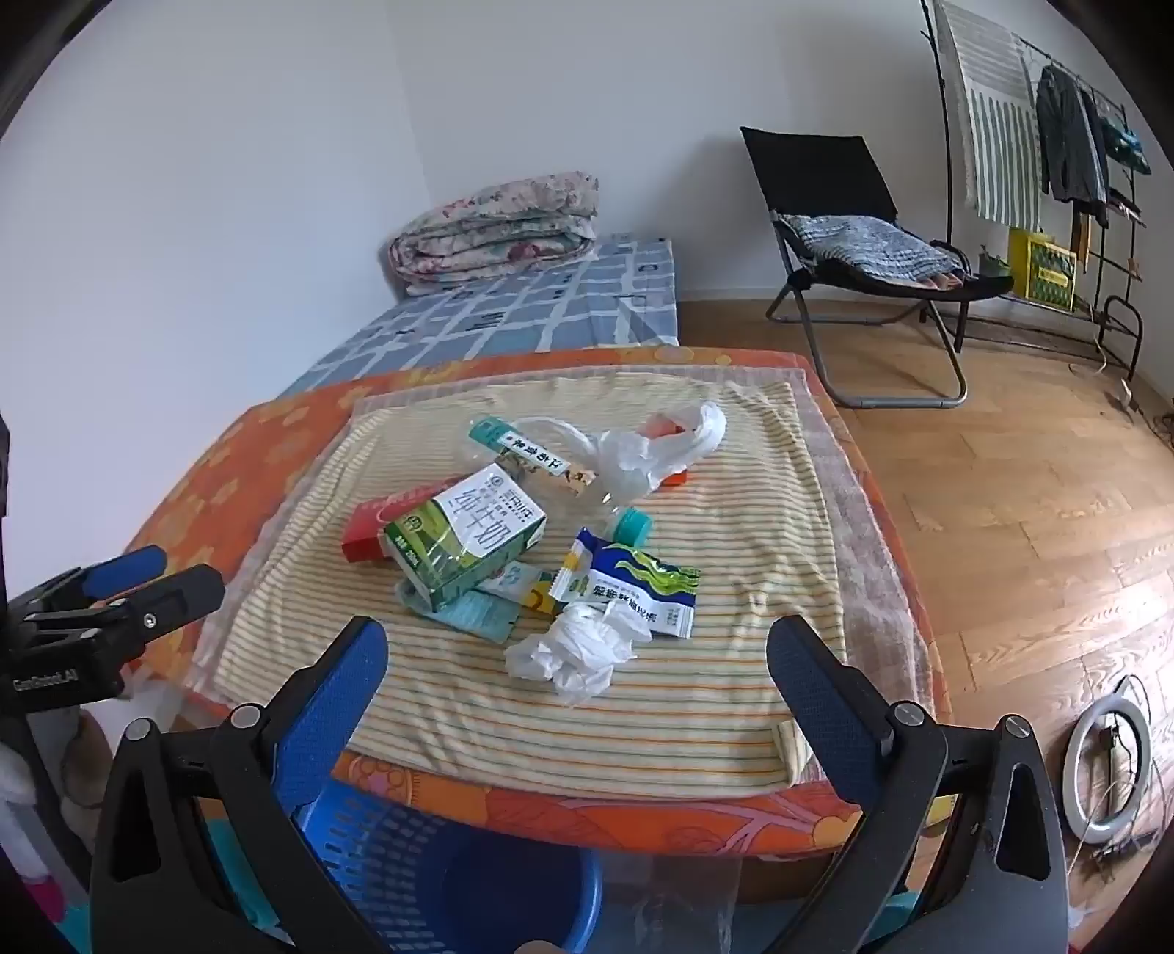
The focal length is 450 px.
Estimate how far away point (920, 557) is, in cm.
62.6
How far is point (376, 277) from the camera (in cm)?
135.2
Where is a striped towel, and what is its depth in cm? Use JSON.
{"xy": [687, 720], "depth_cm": 24.5}
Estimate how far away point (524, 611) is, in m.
0.32
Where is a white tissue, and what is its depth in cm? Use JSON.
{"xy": [585, 643], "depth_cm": 25.8}
